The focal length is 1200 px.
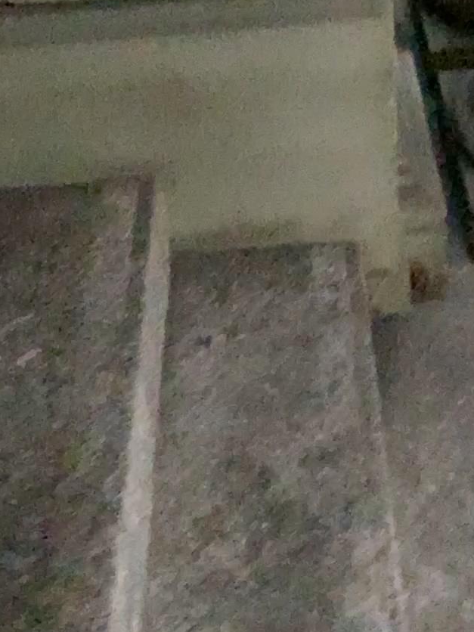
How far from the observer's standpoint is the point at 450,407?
6.11ft

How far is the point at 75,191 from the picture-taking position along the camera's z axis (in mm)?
1857

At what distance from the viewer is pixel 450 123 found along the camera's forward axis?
2.39 metres

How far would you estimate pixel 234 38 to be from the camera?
171 centimetres

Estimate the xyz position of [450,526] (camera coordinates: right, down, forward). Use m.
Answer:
(0.30, 0.29, 1.70)

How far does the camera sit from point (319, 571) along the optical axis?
4.87 feet

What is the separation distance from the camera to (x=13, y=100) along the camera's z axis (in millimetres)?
1772

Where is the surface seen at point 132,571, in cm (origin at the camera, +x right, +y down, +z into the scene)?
(-12, 28, 139)

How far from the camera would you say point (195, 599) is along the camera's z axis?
148 cm

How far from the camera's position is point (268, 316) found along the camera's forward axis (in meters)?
1.83

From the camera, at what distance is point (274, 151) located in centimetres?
184

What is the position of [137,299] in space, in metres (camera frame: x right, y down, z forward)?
(-0.14, -0.02, 1.70)
